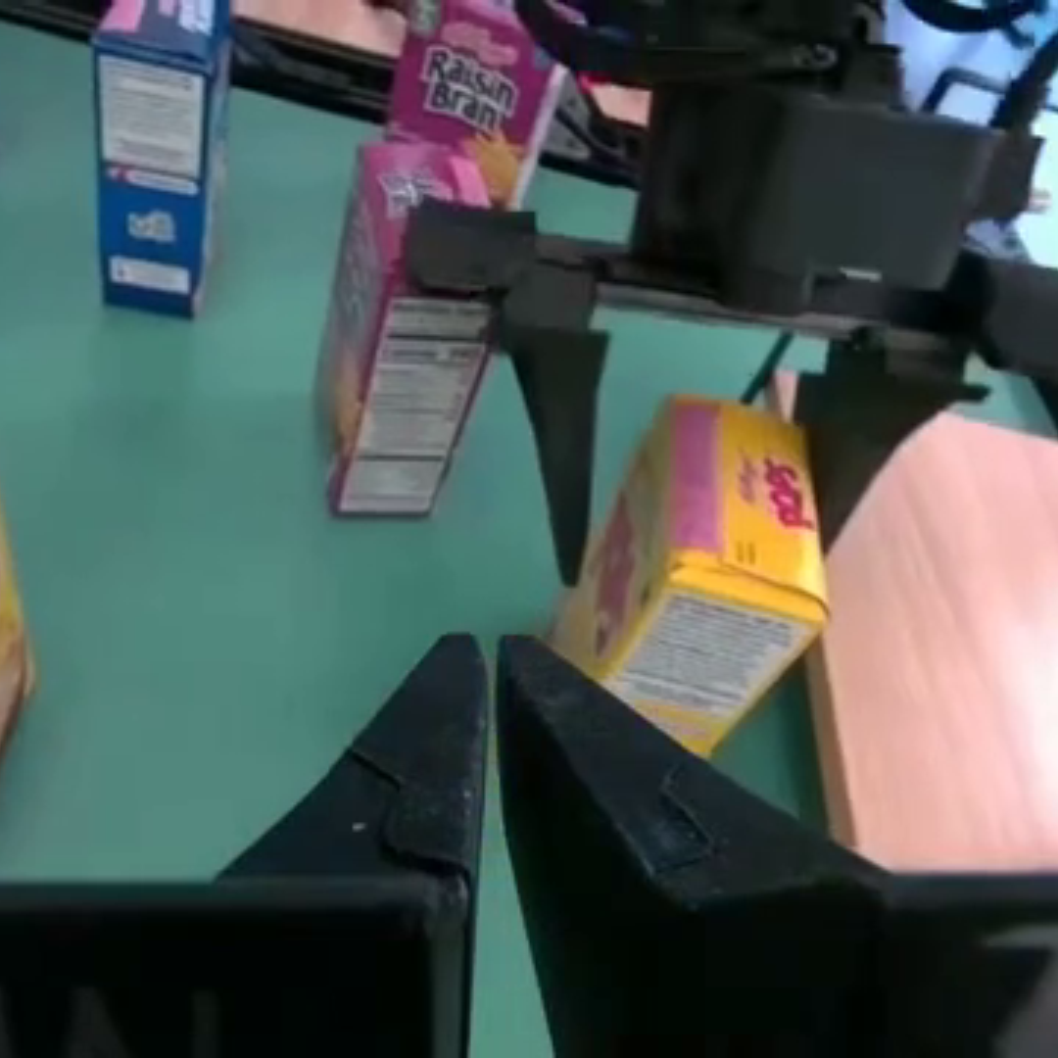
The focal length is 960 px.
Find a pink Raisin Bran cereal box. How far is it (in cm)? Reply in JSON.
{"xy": [477, 83], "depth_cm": 44.8}
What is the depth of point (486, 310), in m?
0.30
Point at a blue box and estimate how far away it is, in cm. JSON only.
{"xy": [160, 42], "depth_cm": 34.5}
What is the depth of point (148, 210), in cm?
39.1
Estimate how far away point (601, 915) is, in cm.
6.7
